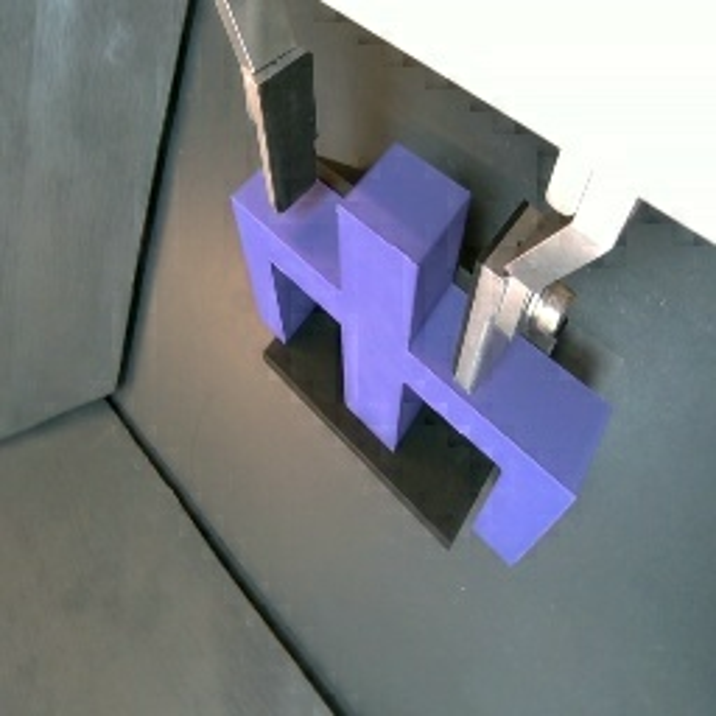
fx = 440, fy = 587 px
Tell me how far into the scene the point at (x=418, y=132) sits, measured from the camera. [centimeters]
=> 21.6
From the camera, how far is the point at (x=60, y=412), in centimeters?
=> 36.0
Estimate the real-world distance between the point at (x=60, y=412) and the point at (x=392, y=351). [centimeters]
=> 32.8
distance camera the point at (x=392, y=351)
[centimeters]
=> 16.0
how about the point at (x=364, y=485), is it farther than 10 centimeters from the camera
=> yes
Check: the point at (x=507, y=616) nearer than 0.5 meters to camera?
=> yes
